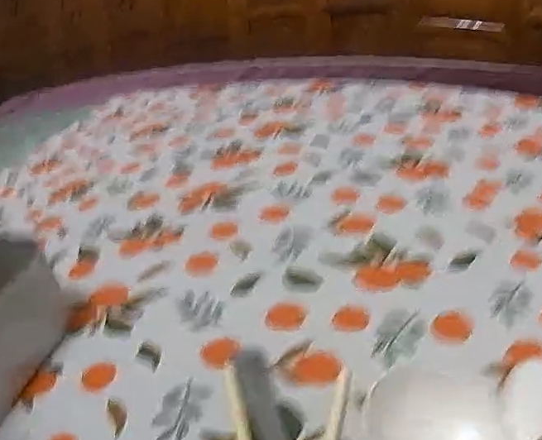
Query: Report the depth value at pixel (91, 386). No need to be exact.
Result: The camera is 24 centimetres from pixel (91, 386).
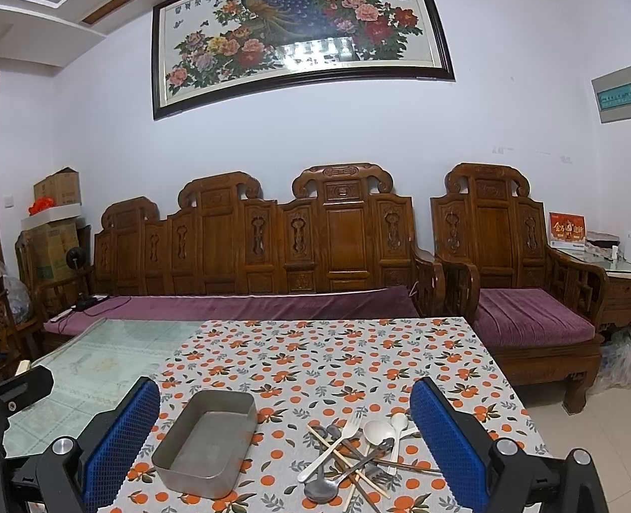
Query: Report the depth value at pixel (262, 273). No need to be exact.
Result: The camera is 163 centimetres from pixel (262, 273).
